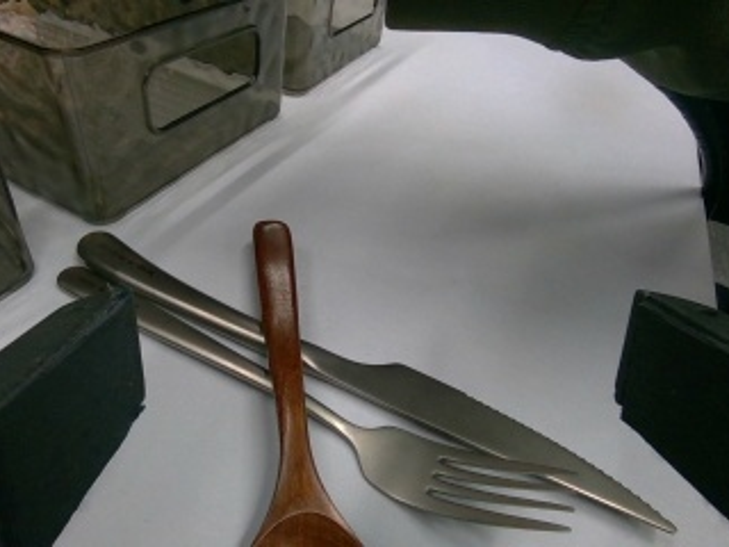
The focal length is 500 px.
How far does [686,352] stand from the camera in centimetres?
7.1

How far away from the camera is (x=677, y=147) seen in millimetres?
383

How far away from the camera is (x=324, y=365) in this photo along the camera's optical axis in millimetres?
178

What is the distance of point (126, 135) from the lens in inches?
8.01

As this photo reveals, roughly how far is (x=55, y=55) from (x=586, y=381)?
23.1 centimetres

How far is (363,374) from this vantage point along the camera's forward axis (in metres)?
0.179

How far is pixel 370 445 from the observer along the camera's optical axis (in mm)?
162

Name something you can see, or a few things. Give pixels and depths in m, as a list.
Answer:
- steel fork (388, 454): 0.160 m
- steel knife (399, 386): 0.179 m
- wooden spoon (279, 343): 0.171 m

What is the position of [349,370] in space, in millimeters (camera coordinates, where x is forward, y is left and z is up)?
(180, 6, -35)

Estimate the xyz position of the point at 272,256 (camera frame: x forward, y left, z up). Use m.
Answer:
(0.196, 0.037, 0.007)

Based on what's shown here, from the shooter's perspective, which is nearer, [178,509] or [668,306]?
[668,306]

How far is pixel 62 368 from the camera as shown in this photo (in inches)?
2.53

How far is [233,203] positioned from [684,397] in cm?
21.2

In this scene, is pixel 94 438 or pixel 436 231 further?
pixel 436 231

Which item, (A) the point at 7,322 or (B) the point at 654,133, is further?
(B) the point at 654,133

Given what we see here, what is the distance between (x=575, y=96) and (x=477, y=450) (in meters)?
0.358

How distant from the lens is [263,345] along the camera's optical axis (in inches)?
7.09

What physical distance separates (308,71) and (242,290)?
0.197 meters
